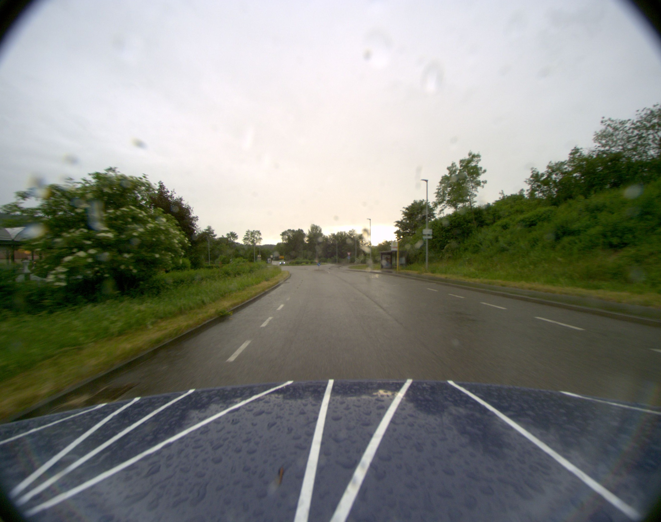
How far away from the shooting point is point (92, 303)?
670 centimetres

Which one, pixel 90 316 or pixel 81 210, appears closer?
pixel 90 316

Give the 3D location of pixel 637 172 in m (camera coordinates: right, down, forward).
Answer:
(19.80, -5.89, 15.02)

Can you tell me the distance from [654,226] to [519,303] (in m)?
7.00

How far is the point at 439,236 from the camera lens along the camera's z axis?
72.5 feet

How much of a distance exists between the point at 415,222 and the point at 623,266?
2951cm

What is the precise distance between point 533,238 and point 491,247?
319cm

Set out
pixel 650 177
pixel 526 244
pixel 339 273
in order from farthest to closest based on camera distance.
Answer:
1. pixel 339 273
2. pixel 650 177
3. pixel 526 244

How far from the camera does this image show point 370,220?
36955 mm

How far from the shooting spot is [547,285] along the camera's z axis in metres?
9.54

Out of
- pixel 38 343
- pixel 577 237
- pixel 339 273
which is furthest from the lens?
pixel 339 273

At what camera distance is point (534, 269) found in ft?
37.0

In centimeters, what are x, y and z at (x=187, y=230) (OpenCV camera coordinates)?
(-1131, -258, 1822)

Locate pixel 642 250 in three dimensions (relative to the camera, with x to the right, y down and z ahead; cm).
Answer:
(1081, -45, 809)

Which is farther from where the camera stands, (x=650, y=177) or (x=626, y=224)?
(x=650, y=177)

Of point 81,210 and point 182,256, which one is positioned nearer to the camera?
point 81,210

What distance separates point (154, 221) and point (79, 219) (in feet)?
7.63

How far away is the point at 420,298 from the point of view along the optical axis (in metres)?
9.09

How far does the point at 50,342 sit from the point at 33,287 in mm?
3780

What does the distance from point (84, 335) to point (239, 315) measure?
11.8 ft

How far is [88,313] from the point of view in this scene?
5.37 m

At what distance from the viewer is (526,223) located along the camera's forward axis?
1646 cm

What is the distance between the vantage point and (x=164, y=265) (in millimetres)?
7083
